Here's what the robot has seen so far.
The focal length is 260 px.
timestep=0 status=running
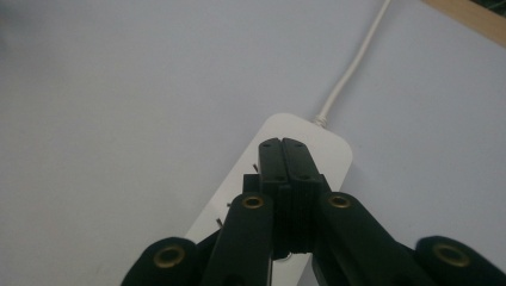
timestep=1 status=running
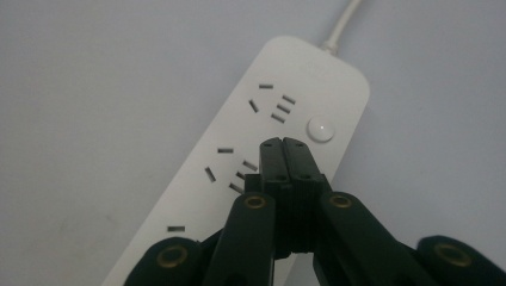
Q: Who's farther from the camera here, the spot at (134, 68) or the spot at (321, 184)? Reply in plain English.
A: Probably the spot at (134, 68).
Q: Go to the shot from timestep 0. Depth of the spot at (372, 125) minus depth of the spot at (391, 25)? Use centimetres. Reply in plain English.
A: -7.1 cm.
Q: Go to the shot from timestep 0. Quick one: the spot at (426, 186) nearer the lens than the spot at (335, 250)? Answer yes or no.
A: no
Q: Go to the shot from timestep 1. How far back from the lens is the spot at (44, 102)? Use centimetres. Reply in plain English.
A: Estimated at 15.8 cm.
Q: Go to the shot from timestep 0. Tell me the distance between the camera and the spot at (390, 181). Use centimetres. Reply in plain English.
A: I'd say 20.3 cm.
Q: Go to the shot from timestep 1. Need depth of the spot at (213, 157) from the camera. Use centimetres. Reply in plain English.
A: That's 12.6 cm.
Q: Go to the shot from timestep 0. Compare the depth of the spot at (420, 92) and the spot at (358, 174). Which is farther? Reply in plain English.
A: My answer is the spot at (420, 92).
